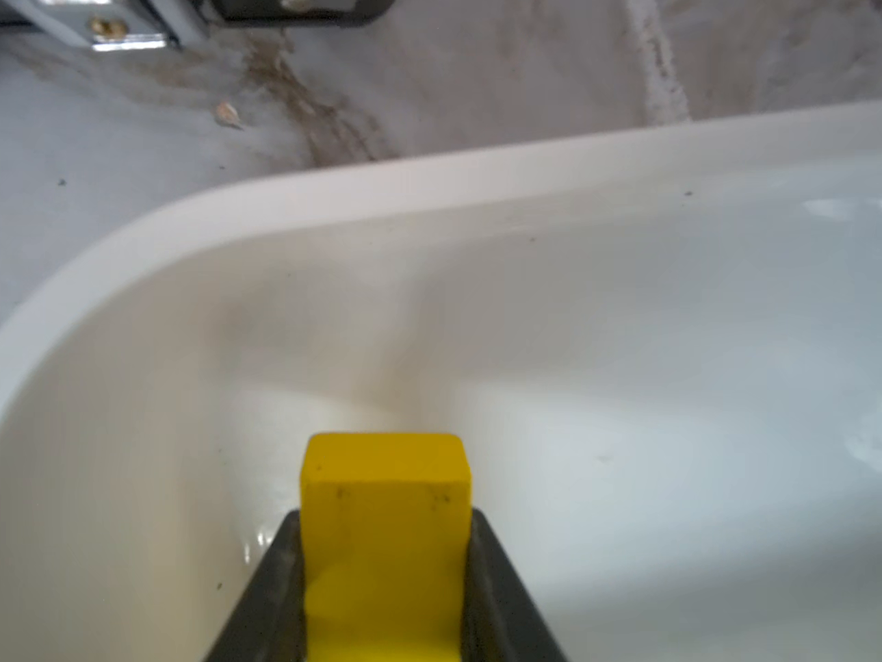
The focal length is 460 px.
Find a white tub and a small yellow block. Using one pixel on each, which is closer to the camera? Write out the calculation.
White tub: pixel (720, 328), depth ≈ 12.6 cm
Small yellow block: pixel (383, 487), depth ≈ 7.7 cm
Compare the depths: 7.7 < 12.6
Closer: small yellow block
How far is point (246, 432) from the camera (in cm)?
11.9
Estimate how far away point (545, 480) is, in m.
0.130
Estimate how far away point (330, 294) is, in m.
0.117
